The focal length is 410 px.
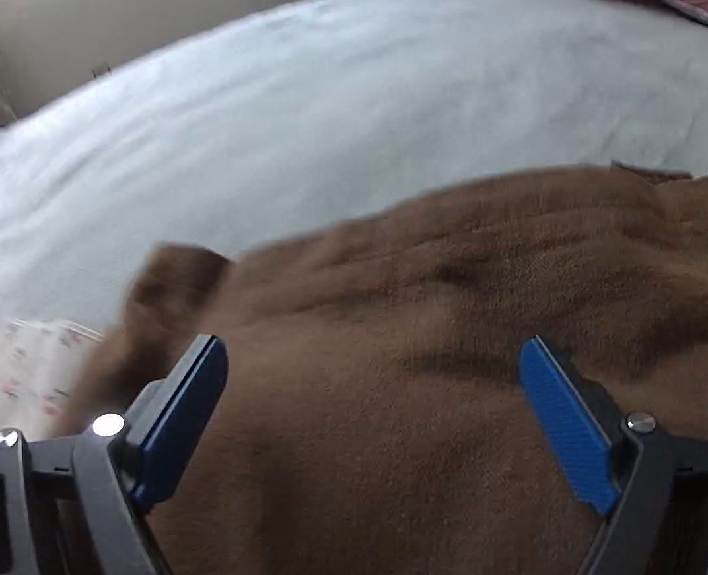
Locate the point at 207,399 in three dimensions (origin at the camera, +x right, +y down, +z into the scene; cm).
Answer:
(-3.9, 3.1, 10.1)

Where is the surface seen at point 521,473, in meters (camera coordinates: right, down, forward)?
(0.046, 0.055, 0.101)

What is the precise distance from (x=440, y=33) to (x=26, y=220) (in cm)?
58.7

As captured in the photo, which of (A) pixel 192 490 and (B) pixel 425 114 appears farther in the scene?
(B) pixel 425 114

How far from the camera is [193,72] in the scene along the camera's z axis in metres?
0.530

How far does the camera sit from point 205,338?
11.0 centimetres

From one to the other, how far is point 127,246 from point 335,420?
0.215m

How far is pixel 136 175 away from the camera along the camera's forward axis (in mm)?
325

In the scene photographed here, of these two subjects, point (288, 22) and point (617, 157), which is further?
point (288, 22)

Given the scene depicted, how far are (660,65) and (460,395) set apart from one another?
55.6 centimetres

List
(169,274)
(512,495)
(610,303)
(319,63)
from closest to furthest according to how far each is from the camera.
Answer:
(512,495) < (610,303) < (169,274) < (319,63)

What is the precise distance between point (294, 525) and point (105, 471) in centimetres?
6.4

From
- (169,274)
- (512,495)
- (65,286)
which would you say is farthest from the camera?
(65,286)

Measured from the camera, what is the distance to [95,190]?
323 millimetres

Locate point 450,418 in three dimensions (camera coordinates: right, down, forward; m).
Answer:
(0.028, 0.040, 0.115)

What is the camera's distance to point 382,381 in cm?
12.6

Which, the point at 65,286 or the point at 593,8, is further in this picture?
the point at 593,8

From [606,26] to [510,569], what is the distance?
79.0 cm

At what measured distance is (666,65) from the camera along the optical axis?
1.211ft

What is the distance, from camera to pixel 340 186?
26.1 centimetres

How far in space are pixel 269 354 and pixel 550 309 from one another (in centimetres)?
10.1

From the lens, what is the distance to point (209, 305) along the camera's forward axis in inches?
7.24

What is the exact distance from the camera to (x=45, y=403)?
0.173 metres
